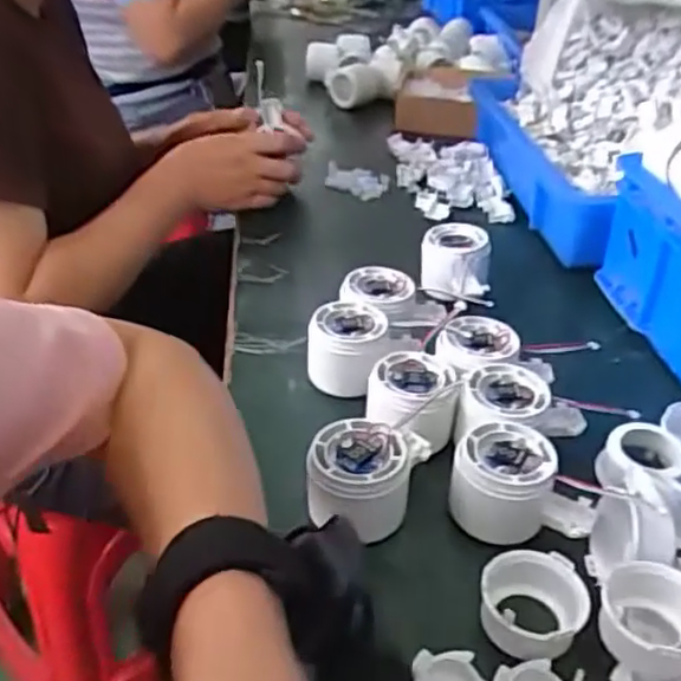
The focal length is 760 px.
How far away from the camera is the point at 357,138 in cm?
109.9

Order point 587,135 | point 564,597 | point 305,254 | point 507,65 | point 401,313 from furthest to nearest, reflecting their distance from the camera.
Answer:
point 507,65 > point 587,135 > point 305,254 > point 401,313 > point 564,597

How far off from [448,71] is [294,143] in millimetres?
380

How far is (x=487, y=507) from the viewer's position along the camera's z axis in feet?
1.450

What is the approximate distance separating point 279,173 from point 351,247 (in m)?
0.114

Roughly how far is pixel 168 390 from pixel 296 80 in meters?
1.298

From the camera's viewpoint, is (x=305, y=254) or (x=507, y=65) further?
(x=507, y=65)

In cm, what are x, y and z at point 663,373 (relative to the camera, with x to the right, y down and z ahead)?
(25.6, 2.6, 59.6)

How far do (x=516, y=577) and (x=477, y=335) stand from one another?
18.5cm

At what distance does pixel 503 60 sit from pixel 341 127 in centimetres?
27.3

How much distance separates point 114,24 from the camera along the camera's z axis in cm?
126.2

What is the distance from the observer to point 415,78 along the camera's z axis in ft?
3.497

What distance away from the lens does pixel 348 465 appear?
43.0 cm

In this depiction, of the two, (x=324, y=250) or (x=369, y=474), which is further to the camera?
(x=324, y=250)

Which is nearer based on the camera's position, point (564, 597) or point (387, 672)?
point (387, 672)

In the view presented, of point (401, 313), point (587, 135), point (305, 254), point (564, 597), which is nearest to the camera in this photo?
point (564, 597)

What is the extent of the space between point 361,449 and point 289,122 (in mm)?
481

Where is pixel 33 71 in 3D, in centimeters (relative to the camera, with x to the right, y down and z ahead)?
(-26.1, -22.9, 64.6)

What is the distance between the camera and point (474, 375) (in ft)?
1.619

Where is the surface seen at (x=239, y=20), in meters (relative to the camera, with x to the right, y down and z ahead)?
(-0.255, -0.807, 1.914)

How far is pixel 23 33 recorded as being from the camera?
0.657m

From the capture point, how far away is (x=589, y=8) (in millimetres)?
875

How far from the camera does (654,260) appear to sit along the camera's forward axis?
59.0cm
